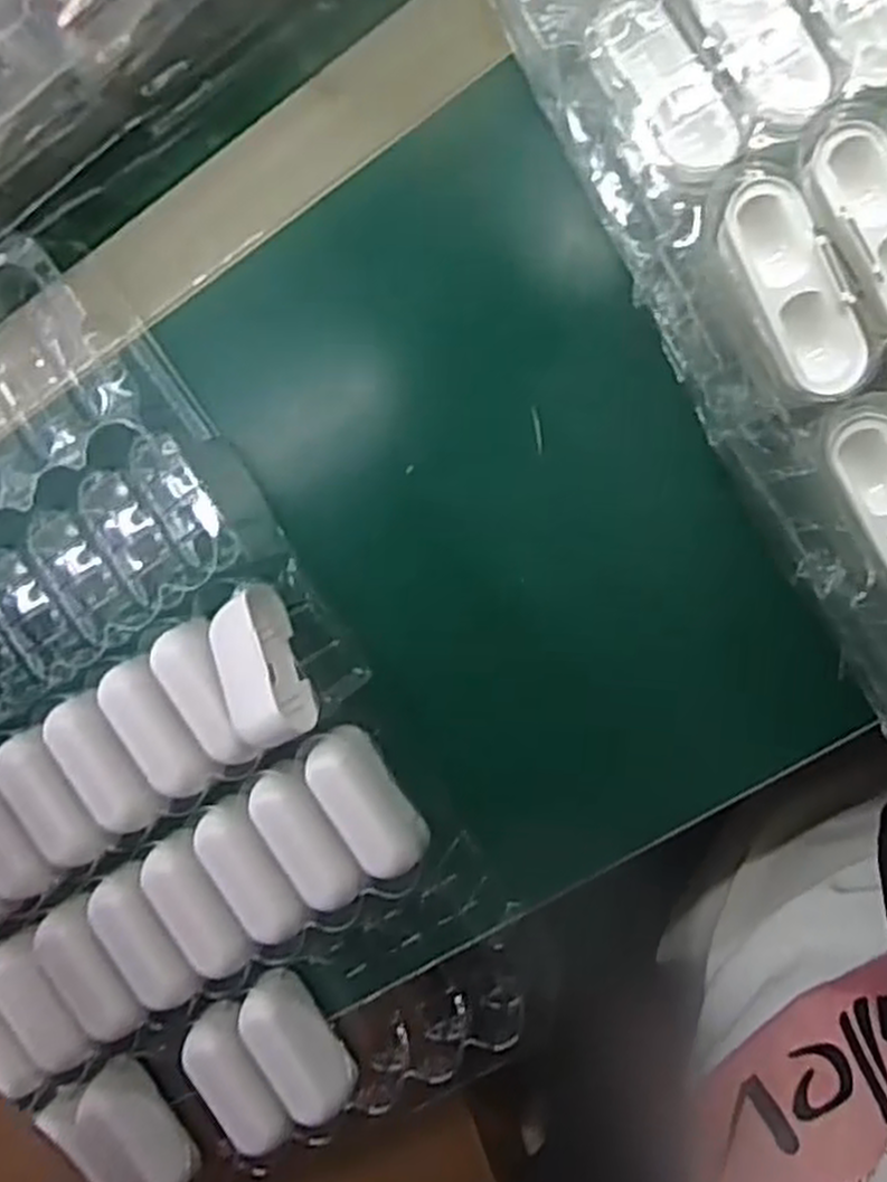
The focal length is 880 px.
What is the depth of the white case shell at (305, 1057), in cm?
38.2
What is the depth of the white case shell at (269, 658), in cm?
35.8
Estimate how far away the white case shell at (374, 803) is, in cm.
36.4
